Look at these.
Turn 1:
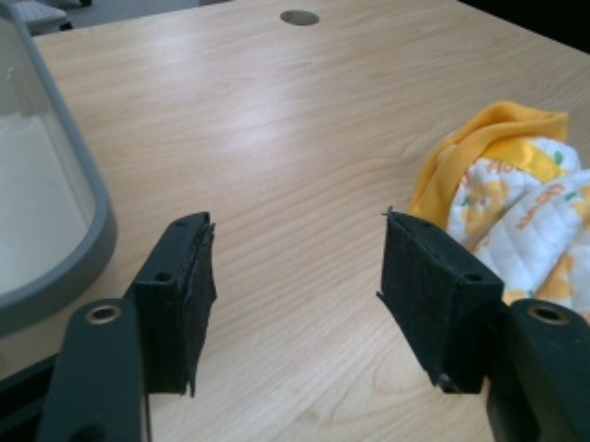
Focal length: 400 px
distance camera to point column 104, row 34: 0.426m
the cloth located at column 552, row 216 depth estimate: 0.198m
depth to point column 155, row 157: 0.295m
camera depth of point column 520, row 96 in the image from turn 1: 0.416m
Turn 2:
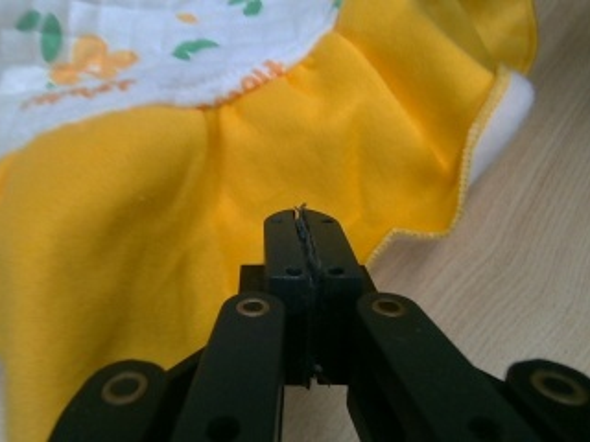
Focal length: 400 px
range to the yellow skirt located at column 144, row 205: 0.084m
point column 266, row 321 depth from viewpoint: 0.065m
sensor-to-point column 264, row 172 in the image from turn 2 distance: 0.104m
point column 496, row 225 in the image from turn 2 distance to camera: 0.140m
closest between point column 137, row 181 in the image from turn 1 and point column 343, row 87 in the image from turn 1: Point column 137, row 181 in the image from turn 1
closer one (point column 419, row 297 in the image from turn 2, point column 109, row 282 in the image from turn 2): Point column 109, row 282 in the image from turn 2
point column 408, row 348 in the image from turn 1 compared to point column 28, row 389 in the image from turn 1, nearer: Point column 28, row 389 in the image from turn 1
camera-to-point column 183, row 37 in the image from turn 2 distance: 0.128m
